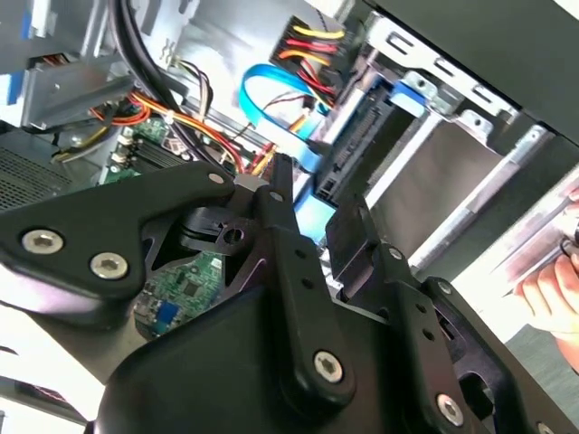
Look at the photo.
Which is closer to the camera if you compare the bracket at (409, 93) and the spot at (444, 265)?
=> the bracket at (409, 93)
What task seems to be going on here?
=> A gripper seems to be working on the parts or cables inside an open computer case.
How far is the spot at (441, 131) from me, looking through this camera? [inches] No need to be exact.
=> 12 in
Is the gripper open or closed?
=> The gripper's jaws look at least partly open, with a gap between them.
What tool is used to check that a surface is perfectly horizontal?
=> A spirit level
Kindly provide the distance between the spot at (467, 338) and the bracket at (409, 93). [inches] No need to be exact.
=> 4 in
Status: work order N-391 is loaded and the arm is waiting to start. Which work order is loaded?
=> Work order N-391
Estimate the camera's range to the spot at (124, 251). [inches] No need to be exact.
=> 3 in
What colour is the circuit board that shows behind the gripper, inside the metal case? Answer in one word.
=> Green
